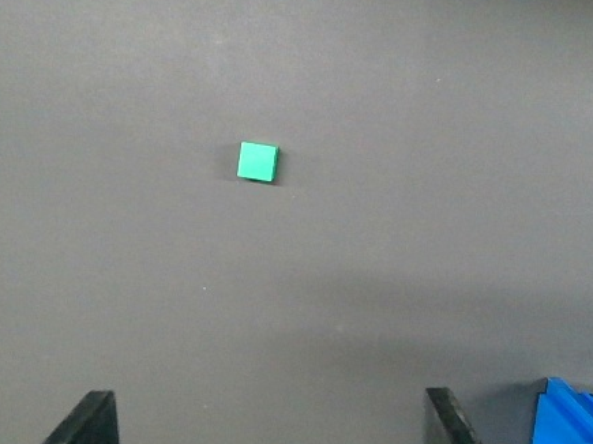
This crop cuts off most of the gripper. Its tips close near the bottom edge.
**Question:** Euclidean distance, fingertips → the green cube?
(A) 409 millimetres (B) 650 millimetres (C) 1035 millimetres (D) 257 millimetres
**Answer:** A

